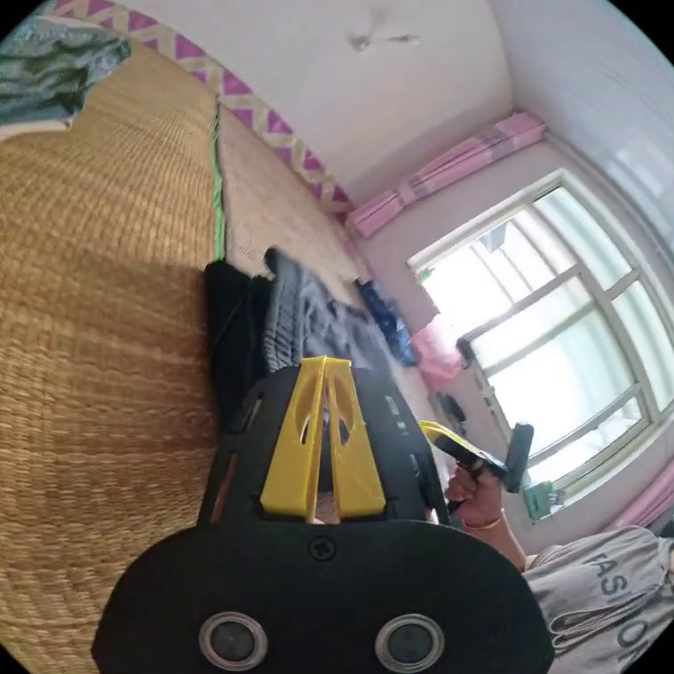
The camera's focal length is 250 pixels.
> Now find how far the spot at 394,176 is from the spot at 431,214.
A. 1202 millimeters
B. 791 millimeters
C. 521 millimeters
B
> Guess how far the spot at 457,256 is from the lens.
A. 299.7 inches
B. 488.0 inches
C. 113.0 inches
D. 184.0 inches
C
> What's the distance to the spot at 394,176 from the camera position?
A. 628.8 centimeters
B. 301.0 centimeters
B
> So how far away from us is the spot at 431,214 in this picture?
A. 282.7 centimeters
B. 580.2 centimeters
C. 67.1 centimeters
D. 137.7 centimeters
A
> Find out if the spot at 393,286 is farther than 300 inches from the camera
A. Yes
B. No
B
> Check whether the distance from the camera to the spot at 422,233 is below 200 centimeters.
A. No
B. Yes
A
